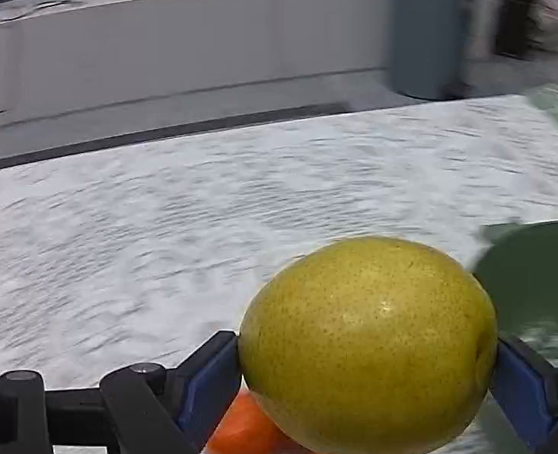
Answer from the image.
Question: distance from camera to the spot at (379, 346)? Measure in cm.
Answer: approx. 11.5 cm

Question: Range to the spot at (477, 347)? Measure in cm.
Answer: approx. 12.0 cm

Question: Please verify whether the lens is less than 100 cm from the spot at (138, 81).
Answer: no

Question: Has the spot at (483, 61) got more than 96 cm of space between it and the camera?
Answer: yes

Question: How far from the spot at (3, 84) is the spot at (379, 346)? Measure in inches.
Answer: approx. 63.2 in

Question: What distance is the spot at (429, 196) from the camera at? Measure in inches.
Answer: approx. 20.0 in

